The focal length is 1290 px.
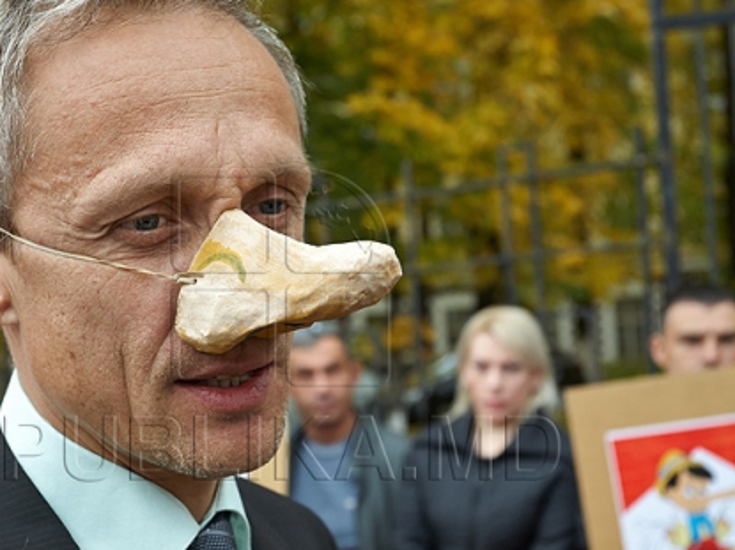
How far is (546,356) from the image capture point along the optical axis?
192 inches

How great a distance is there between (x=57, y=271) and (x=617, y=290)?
14.7 m

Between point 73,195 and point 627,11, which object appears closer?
point 73,195

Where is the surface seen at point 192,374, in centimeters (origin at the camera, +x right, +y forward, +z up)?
(-20, 146, -11)

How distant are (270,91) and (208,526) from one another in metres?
0.57

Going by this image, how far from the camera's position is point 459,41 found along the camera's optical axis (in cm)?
1082

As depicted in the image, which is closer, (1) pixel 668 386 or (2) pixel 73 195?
(2) pixel 73 195

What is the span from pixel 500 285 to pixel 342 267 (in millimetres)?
9663

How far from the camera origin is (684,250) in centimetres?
1453

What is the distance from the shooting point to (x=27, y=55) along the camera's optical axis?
1489 mm

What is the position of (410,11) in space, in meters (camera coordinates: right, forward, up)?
(0.34, 10.67, 2.15)

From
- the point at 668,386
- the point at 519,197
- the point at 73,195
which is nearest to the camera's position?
the point at 73,195

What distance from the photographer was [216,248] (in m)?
1.46

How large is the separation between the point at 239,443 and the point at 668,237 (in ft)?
14.2

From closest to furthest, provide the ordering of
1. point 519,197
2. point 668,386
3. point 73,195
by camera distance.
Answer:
point 73,195, point 668,386, point 519,197

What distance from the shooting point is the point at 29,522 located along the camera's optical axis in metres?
1.54

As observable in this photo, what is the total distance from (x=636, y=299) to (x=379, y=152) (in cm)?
943

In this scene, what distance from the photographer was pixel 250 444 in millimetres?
1518

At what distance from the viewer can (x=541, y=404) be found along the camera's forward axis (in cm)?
496

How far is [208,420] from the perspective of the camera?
1.49m

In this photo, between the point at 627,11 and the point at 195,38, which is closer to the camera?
the point at 195,38

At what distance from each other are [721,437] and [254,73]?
2.74m

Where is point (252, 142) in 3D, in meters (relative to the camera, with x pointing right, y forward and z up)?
(-0.14, 1.53, 0.16)
